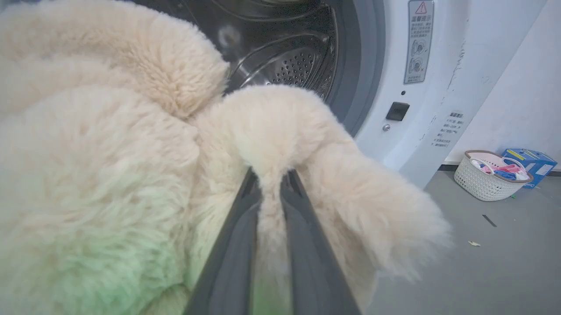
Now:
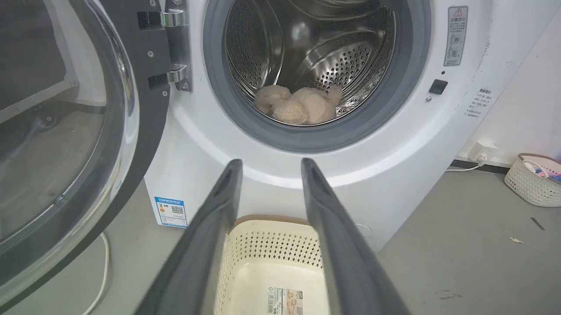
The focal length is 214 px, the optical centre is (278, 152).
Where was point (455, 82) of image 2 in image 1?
[419, 104]
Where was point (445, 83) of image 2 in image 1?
[406, 106]
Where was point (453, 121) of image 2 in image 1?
[418, 154]
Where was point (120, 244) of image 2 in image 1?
out of view
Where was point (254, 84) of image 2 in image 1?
hidden
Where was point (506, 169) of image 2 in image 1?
[455, 166]
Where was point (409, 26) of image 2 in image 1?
[355, 29]
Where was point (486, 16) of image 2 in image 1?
[459, 14]
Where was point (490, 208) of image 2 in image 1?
[446, 211]
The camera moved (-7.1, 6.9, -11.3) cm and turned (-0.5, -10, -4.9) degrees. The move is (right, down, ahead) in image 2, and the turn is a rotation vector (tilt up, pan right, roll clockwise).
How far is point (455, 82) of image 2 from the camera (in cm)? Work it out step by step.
Same point in image 1: (419, 104)
Lens distortion: too large to triangulate
Depth by eye ≈ 33.0 cm
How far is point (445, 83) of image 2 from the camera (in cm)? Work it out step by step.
Same point in image 1: (406, 106)
Lens distortion: too large to triangulate
Depth by eye ≈ 33.2 cm
